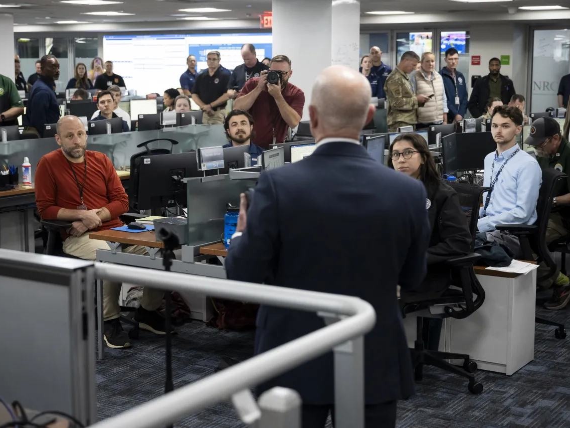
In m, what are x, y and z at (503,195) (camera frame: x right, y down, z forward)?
(1.23, -0.10, 4.40)

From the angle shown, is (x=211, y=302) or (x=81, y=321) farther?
(x=211, y=302)

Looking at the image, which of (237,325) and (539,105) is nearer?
(237,325)

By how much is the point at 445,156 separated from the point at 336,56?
14.9 feet

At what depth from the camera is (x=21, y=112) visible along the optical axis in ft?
25.7

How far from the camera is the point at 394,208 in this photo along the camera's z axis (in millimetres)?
1724

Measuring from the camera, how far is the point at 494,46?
15620 mm

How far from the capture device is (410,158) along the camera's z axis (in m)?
3.64

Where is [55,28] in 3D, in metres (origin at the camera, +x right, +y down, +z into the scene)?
(-5.70, -4.60, 19.47)

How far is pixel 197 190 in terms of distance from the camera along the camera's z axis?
3806mm

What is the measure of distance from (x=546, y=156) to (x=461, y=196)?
4.08 feet

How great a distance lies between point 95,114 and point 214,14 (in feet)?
28.6

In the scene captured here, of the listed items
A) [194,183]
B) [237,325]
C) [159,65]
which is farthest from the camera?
[159,65]

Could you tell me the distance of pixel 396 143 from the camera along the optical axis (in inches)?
147

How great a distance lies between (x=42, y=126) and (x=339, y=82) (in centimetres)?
649

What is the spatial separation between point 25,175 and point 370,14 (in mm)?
10647

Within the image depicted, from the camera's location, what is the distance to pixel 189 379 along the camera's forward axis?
3751 millimetres

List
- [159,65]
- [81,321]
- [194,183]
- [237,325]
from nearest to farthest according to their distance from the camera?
1. [81,321]
2. [194,183]
3. [237,325]
4. [159,65]

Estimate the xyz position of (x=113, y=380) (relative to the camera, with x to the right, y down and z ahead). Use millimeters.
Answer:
(-825, 797, 3759)

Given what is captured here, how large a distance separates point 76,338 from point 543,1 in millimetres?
12303

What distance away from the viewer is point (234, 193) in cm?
401

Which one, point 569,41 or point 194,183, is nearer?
point 194,183

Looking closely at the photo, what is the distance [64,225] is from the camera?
434cm
